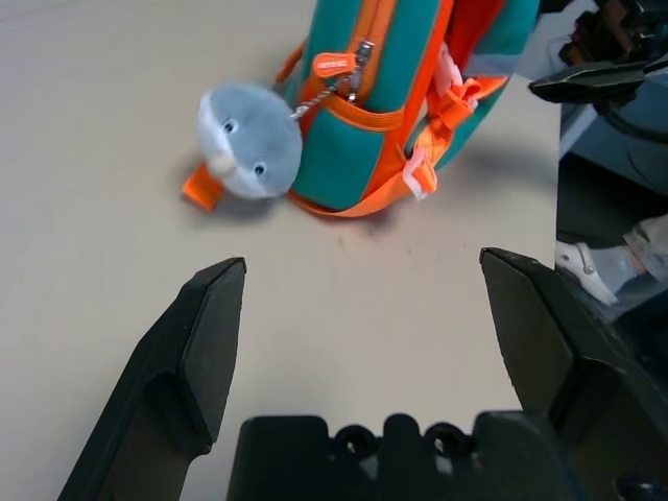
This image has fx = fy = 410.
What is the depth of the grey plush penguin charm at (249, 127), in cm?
27.3
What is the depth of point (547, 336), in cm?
9.0
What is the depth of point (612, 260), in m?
1.195
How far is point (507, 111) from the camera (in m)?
0.589
